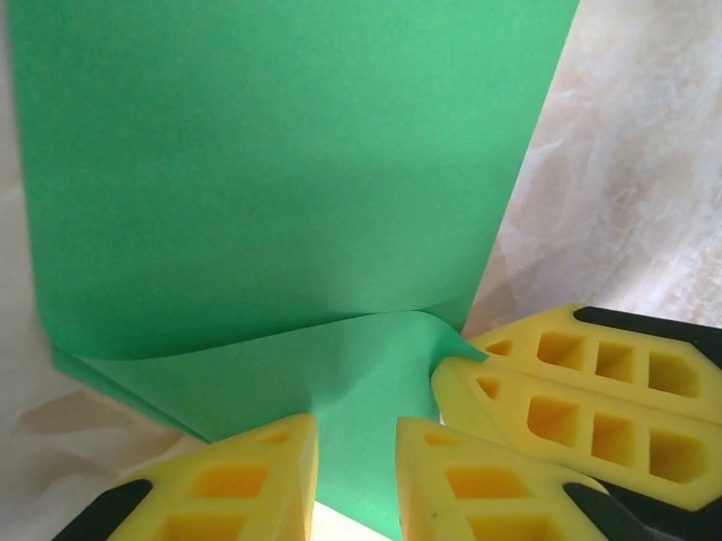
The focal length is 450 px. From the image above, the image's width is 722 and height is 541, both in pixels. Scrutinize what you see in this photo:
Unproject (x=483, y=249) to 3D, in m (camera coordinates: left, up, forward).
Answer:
(-0.034, 0.007, 0.117)

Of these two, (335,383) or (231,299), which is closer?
(231,299)

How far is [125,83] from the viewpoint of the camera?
56 mm

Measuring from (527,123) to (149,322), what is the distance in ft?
0.312

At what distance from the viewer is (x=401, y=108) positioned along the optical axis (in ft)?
0.274

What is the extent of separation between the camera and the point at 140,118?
5.9 cm

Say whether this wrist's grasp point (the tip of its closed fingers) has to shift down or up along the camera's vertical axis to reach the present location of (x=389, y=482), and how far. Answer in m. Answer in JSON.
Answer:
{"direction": "down", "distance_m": 0.024}

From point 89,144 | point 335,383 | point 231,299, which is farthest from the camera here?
point 335,383

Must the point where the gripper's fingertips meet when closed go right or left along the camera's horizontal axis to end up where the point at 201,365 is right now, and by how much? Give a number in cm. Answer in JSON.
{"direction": "left", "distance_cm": 2.8}

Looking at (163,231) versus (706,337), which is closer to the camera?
(163,231)

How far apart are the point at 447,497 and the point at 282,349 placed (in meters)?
0.042

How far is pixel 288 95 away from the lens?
0.070 metres

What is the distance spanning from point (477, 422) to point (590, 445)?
20mm

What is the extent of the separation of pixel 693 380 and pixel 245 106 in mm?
95

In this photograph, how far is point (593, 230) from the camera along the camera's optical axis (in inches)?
5.97

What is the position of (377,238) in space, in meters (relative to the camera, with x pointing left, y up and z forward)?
(-0.005, 0.008, 0.093)

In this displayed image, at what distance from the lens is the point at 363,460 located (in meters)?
0.114

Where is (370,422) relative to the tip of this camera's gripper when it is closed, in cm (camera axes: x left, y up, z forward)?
(-0.3, -0.3, 1.7)

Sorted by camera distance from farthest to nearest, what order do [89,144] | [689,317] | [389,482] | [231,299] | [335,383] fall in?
1. [689,317]
2. [389,482]
3. [335,383]
4. [231,299]
5. [89,144]

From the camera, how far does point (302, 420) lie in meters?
0.085

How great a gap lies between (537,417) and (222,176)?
0.250ft

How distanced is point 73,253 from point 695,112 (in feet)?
0.669

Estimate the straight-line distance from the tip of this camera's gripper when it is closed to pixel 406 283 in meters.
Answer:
0.036

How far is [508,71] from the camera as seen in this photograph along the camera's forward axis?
97mm

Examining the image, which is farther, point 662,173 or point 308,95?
point 662,173

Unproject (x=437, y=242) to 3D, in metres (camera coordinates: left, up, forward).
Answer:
(-0.020, 0.007, 0.105)

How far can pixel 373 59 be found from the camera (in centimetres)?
7.6
